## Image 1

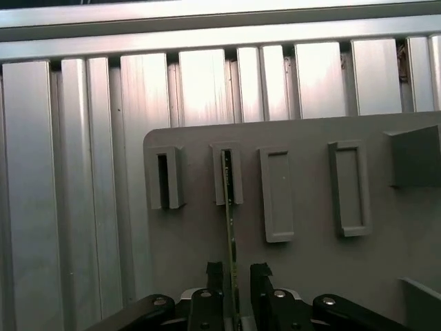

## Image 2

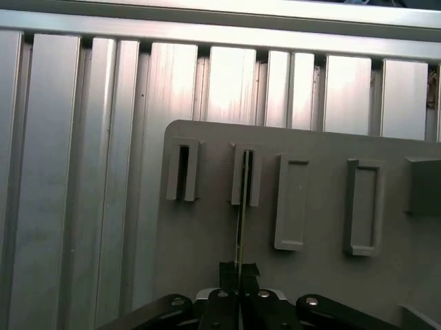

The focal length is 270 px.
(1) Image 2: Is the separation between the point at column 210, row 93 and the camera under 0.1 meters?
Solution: No.
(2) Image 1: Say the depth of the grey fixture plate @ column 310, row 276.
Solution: ~0.174 meters.
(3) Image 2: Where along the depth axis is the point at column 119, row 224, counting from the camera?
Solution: ~0.180 meters.
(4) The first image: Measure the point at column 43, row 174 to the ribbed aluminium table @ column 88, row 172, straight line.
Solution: ~0.030 meters.
